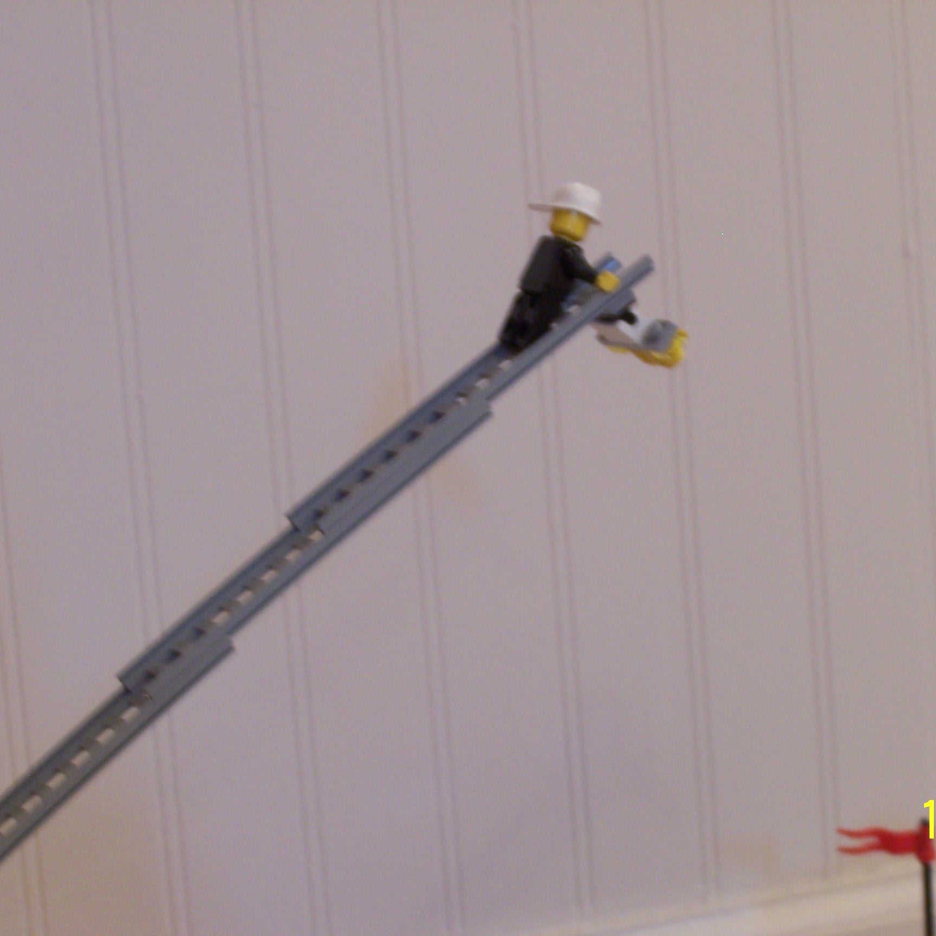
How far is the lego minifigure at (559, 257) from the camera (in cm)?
73.0
